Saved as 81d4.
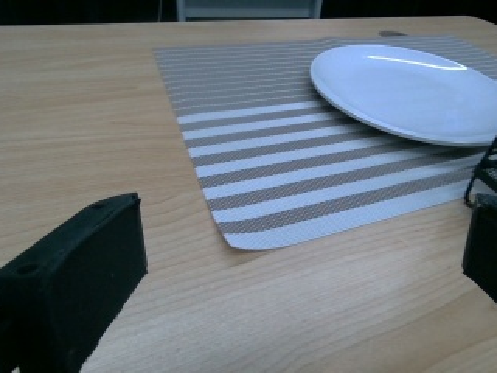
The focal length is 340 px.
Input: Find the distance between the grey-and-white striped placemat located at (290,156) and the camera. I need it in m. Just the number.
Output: 0.254
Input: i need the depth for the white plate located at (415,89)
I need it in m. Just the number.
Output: 0.344
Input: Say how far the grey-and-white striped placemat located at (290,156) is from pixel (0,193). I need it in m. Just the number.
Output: 0.188
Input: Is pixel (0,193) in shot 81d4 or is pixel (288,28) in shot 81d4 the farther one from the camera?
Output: pixel (288,28) in shot 81d4
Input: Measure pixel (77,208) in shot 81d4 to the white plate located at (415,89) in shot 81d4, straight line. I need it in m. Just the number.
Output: 0.331
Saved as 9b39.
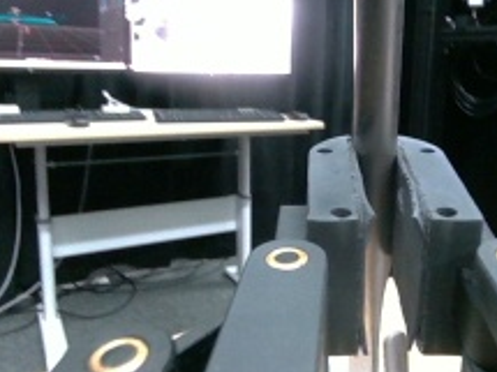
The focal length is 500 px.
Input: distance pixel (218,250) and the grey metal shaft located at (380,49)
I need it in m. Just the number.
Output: 2.328
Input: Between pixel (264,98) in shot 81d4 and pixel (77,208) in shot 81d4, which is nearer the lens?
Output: pixel (77,208) in shot 81d4
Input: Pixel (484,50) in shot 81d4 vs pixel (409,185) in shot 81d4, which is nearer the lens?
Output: pixel (409,185) in shot 81d4
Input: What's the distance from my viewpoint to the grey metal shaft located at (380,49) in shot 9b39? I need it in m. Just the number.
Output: 0.087
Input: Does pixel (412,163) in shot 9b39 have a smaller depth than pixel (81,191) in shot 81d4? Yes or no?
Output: Yes
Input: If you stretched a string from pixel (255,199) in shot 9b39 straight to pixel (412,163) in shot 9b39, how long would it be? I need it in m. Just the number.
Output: 2.323
